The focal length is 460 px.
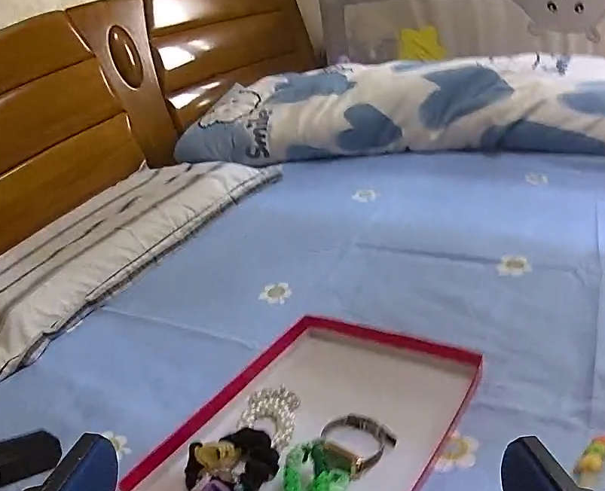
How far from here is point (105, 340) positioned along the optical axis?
605mm

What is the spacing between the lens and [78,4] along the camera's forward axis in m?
1.10

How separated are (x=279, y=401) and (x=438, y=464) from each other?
164 millimetres

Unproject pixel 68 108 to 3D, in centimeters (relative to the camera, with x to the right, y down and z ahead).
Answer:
(-59.2, -36.6, 104.9)

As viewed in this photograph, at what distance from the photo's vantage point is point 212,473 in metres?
0.34

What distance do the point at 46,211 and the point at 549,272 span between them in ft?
3.46

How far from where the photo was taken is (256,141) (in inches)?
43.71

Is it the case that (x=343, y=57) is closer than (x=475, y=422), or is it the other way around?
(x=475, y=422)

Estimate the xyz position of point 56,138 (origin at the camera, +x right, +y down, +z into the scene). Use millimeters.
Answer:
(-609, -284, 1025)

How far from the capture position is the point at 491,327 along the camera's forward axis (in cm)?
47.3

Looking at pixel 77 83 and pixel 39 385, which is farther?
pixel 77 83

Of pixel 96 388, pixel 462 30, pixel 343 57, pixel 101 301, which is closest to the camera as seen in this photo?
pixel 96 388

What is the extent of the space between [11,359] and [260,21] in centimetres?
147.6

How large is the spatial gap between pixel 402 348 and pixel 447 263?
186 mm

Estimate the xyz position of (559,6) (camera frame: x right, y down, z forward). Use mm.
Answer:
(869, -857, 1272)

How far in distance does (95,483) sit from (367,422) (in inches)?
12.93

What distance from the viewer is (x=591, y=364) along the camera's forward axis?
1.260 feet

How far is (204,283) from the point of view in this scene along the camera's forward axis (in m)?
0.69

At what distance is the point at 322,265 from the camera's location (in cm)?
66.7

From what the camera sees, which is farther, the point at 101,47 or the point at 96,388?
the point at 101,47

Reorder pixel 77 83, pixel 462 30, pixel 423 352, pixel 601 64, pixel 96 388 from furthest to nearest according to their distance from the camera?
1. pixel 462 30
2. pixel 77 83
3. pixel 601 64
4. pixel 96 388
5. pixel 423 352

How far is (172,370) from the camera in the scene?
1.682ft

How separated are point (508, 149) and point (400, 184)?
0.911 ft
